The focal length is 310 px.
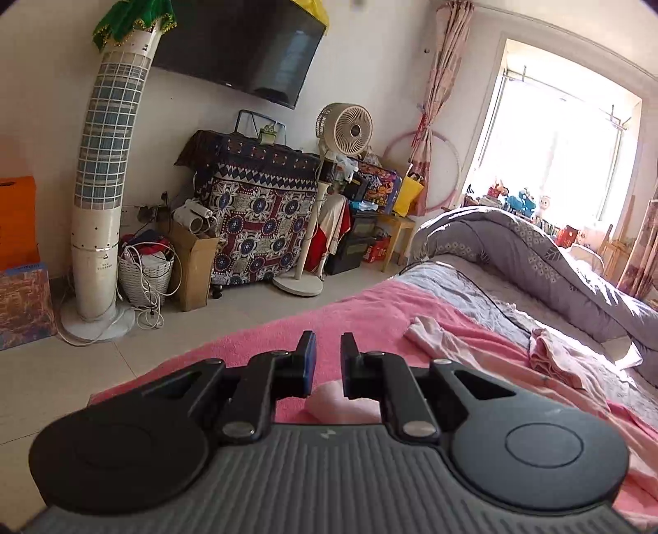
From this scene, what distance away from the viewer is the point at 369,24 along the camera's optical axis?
1.591 metres

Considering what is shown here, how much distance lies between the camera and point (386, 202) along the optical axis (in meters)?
2.058

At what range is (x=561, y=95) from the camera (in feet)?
7.065

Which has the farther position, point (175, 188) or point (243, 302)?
point (243, 302)

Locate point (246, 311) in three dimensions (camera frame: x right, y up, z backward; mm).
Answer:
(-368, -193, -1305)

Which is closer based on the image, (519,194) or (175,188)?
(175,188)

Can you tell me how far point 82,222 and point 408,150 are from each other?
95.38 inches

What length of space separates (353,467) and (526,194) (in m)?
3.308

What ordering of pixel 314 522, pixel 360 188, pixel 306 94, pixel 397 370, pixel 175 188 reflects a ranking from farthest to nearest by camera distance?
pixel 360 188
pixel 306 94
pixel 175 188
pixel 397 370
pixel 314 522

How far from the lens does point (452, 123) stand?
2.269m

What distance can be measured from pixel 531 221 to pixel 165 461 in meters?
3.302

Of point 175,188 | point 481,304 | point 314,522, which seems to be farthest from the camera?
point 175,188

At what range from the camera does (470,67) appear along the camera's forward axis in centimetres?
205.7

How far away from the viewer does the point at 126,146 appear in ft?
2.297

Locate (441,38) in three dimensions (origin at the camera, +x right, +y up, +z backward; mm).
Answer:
(948, 1965, -1968)

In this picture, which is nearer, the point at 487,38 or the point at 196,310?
the point at 196,310

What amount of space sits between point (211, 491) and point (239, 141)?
119.2 cm

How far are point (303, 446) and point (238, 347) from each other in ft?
0.667

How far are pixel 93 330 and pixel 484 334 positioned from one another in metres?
1.122

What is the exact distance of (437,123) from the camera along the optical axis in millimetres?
2314

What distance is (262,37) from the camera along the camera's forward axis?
1022 millimetres

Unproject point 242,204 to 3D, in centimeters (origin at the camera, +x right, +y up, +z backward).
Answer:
(-36.6, 26.1, -123.1)

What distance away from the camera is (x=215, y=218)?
112.7cm
